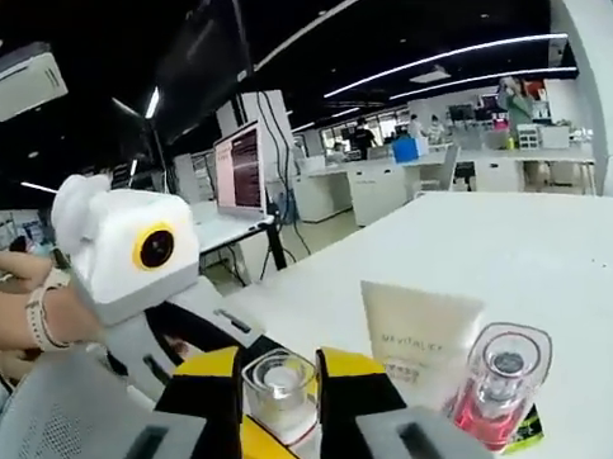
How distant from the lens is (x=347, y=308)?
1.399ft

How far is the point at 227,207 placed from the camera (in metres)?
0.79

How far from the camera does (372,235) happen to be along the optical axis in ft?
2.43

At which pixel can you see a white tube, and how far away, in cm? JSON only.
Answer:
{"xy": [421, 339], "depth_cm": 10.5}

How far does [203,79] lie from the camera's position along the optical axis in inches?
21.32

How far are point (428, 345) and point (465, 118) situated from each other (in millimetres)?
5426

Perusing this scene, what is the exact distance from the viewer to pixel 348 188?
390.6cm

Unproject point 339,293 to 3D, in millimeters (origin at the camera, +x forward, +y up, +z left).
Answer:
(480, -117, -62)

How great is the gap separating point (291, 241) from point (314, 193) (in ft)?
2.86

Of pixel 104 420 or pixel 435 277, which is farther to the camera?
pixel 435 277

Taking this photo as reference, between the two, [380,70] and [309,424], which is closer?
[309,424]

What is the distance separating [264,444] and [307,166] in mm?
3810

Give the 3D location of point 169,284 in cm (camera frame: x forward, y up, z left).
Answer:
(14.0, -3.3, 8.0)

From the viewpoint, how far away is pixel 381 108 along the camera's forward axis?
512.9 cm

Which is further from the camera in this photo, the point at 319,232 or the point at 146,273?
the point at 319,232

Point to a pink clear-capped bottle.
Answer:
(500,389)

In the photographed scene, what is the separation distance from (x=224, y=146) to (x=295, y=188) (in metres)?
3.18

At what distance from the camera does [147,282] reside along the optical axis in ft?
0.40

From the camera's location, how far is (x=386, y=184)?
2.69m
